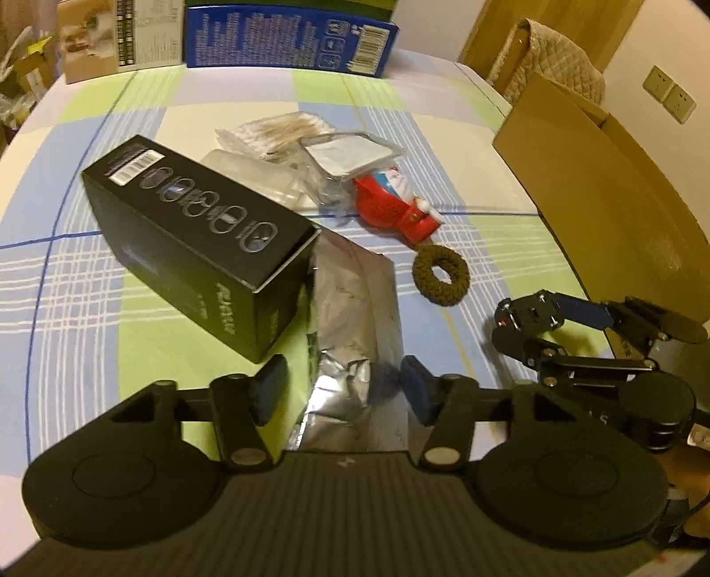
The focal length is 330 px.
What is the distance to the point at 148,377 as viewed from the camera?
6.21 inches

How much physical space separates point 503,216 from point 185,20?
0.447 metres

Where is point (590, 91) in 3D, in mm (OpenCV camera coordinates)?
(689, -536, 625)

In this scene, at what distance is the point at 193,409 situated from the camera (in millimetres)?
88

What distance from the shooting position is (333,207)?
0.252 meters

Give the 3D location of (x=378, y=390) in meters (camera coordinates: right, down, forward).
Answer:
(0.013, 0.044, 0.129)

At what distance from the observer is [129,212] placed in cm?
12.6

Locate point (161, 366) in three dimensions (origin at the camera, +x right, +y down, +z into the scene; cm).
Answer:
(-10.5, 4.8, 16.3)

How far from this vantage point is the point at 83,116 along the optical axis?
24.8 centimetres

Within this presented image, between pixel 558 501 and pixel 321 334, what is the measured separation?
3.86 inches

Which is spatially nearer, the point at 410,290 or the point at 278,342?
the point at 278,342

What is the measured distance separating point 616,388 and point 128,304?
0.275m

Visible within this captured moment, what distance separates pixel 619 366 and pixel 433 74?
0.558 meters

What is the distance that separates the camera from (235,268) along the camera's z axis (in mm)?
120

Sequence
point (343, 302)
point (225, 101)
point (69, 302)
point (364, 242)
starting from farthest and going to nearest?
point (225, 101), point (364, 242), point (69, 302), point (343, 302)

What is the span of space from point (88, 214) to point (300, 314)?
0.618 feet

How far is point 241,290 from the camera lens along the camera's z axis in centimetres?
12.1

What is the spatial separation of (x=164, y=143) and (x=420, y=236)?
241mm

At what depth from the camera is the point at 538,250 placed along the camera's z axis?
0.302 m

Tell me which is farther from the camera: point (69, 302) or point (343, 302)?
point (69, 302)

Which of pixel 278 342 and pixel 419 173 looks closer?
pixel 278 342

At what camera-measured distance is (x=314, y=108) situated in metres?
0.333

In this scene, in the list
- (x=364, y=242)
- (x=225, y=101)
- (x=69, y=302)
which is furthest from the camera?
(x=225, y=101)
